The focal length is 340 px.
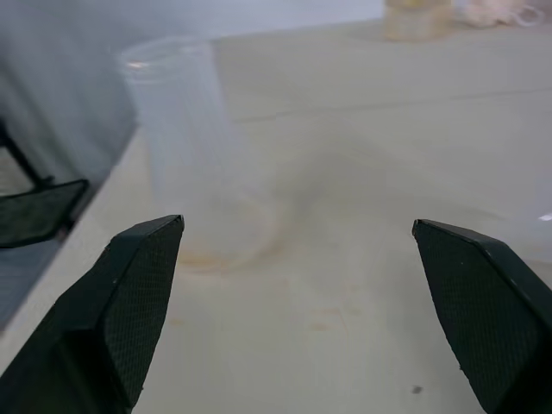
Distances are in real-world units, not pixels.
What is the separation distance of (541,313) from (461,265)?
2.1 cm

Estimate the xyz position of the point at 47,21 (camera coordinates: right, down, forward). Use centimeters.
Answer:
(-54.2, -44.4, 79.7)

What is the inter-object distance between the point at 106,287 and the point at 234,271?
0.453ft

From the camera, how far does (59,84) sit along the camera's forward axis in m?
0.891

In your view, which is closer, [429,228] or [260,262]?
[429,228]

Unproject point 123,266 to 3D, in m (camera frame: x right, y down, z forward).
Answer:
(-0.029, 0.012, 0.066)

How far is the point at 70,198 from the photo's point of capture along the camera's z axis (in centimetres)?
79.4

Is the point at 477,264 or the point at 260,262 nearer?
the point at 477,264

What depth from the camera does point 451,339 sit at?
8.1 cm

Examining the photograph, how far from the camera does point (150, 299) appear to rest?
2.98 inches

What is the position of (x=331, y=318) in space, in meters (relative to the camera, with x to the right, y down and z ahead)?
(0.027, 0.054, 0.164)

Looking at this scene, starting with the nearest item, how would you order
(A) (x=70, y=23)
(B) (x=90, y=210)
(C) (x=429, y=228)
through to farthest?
(C) (x=429, y=228) < (B) (x=90, y=210) < (A) (x=70, y=23)

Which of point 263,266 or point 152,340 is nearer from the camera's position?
point 152,340

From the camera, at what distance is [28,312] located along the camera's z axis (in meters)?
0.194

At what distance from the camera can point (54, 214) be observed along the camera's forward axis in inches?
29.77

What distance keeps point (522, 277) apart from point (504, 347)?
14mm

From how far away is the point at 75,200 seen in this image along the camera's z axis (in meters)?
0.793

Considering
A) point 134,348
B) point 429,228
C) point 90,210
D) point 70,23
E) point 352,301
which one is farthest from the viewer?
point 70,23

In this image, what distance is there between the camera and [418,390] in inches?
4.62

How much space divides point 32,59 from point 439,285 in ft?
3.540

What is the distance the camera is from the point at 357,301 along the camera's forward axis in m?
0.168
